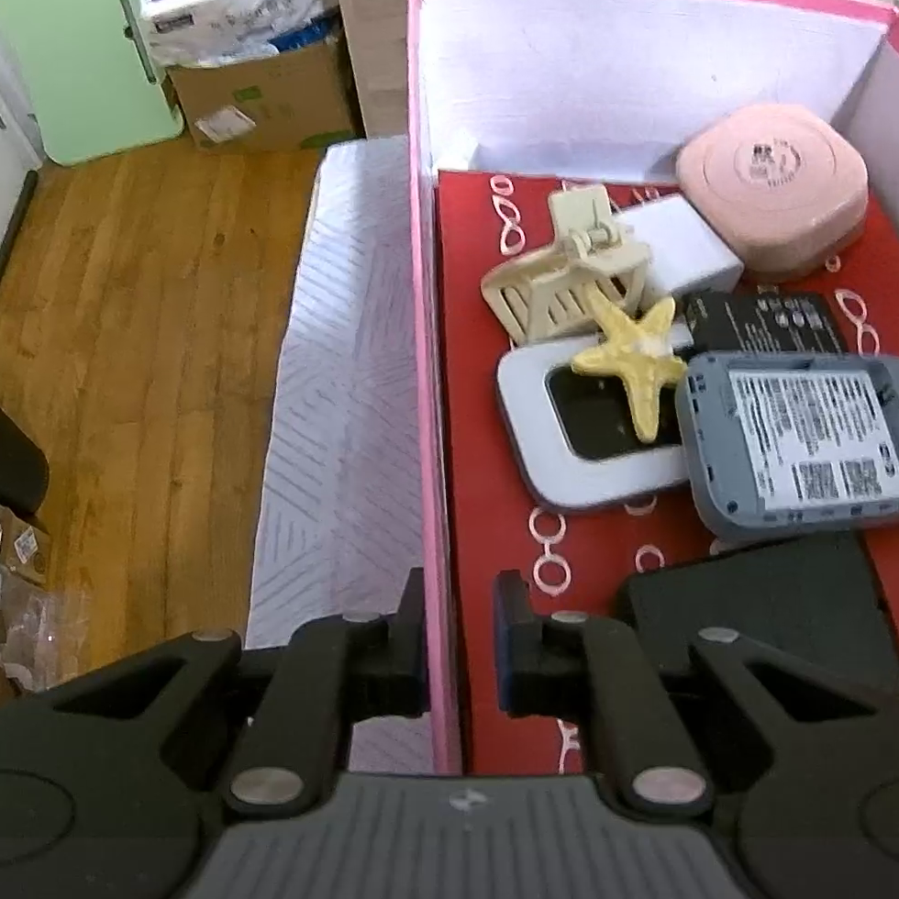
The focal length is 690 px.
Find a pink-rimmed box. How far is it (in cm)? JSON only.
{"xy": [537, 66], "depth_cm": 24.2}
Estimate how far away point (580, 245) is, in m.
0.20
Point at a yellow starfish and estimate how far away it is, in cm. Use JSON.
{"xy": [634, 351], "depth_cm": 21.2}
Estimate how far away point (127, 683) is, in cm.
7.6
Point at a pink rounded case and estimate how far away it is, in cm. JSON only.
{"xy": [771, 178], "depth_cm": 23.5}
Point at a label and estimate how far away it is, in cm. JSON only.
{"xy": [817, 435], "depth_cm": 19.7}
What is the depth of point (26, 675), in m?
0.81
